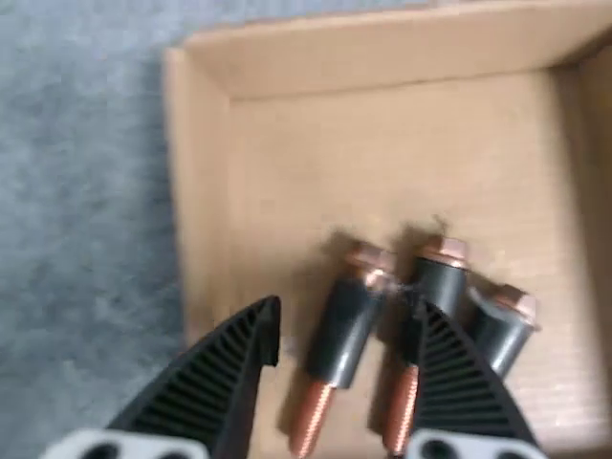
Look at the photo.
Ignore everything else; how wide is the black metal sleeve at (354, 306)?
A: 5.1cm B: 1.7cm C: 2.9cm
B: 1.7cm
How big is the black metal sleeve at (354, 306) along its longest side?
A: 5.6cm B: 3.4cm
B: 3.4cm
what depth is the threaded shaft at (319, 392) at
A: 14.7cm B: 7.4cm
A: 14.7cm
